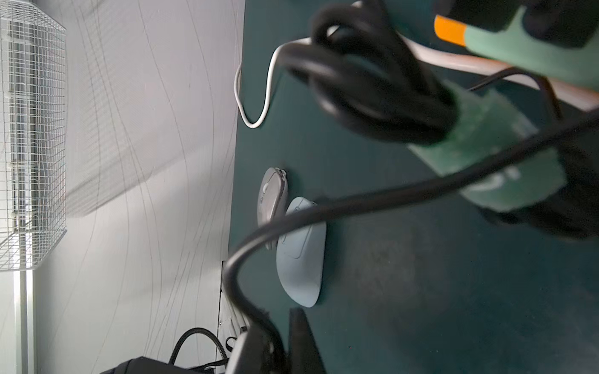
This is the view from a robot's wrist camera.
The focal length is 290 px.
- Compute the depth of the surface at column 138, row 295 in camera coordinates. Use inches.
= 25.4
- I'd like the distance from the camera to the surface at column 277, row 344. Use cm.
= 8.1
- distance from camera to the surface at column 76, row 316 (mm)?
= 599
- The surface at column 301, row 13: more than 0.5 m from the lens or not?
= No
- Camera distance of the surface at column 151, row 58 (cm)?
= 55.2
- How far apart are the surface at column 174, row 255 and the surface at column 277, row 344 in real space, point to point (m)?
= 0.658
